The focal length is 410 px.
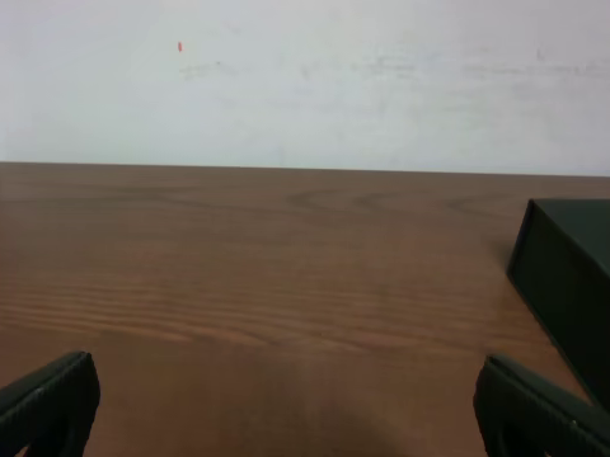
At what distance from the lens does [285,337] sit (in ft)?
1.069

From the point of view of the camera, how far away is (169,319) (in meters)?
0.340

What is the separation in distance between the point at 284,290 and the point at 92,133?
45.1cm

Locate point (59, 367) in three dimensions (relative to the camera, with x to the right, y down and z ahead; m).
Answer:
(-0.049, 0.028, 0.079)

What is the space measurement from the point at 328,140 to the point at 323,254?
0.797 ft

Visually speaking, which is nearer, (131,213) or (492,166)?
(131,213)

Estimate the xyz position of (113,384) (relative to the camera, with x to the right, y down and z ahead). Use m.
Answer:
(-0.135, 0.110, 0.284)

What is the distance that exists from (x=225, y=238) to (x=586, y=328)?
32.8 cm

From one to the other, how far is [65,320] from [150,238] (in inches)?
5.32

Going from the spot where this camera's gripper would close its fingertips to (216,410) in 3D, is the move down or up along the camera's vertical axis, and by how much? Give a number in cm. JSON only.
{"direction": "down", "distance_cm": 8.6}

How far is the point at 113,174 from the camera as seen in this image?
23.44 inches

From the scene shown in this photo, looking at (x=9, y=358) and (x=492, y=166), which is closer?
(x=9, y=358)

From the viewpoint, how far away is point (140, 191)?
1.804 ft

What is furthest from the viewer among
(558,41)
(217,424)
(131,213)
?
(558,41)

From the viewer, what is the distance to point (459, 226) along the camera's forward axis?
475mm

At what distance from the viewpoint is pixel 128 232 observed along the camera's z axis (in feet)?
1.496

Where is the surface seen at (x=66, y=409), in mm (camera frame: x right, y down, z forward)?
(-48, 37, 80)

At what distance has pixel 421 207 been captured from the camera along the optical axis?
0.513m

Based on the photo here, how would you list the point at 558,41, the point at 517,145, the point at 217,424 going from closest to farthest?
the point at 217,424, the point at 558,41, the point at 517,145

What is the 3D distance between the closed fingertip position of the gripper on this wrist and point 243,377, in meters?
0.214

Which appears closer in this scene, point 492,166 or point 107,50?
point 107,50

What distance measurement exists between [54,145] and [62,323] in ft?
1.398

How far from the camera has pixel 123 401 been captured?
0.272 m

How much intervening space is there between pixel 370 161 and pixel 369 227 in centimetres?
18.2

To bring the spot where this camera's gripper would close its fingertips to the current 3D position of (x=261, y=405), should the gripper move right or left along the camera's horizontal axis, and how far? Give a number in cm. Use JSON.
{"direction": "left", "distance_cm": 2.4}

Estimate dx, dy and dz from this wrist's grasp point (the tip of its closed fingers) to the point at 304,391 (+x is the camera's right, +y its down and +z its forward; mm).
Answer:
(5, 78, 188)

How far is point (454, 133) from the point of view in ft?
1.952
